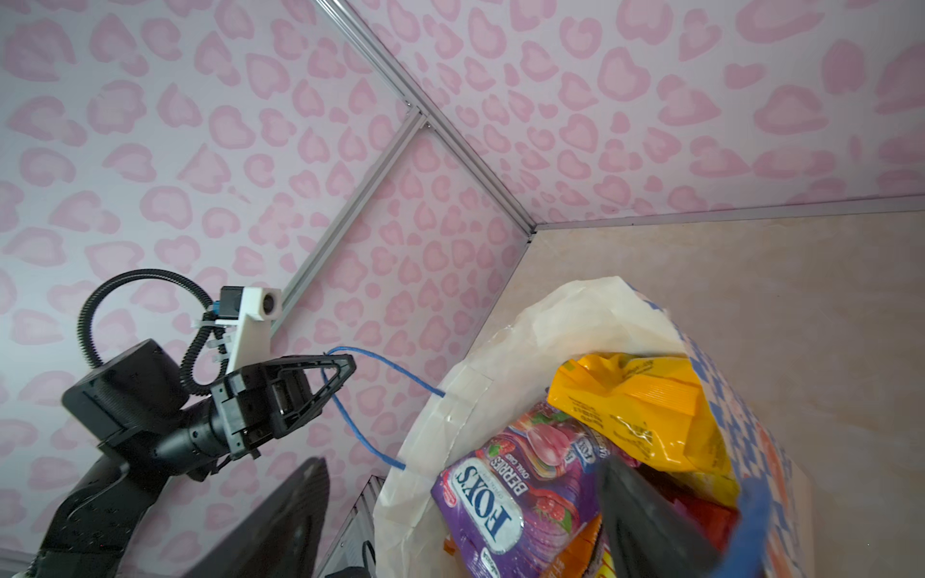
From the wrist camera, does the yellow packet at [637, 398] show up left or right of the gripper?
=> right
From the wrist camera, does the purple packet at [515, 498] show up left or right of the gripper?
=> right
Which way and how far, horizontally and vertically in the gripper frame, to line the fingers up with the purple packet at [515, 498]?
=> 4.5 cm to the right / 15.7 cm down
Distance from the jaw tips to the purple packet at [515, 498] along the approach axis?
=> roughly 9.2 cm
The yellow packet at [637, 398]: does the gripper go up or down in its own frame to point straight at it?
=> down
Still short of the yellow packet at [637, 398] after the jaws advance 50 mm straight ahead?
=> yes
